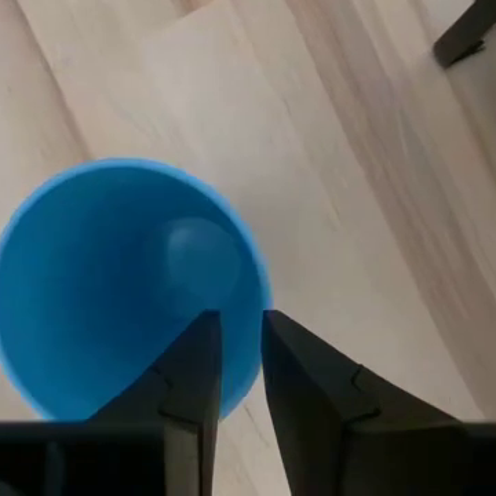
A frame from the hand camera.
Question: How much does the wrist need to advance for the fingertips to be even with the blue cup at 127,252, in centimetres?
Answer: 8.9 centimetres

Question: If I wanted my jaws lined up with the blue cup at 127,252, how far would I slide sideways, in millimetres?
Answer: 45 millimetres left

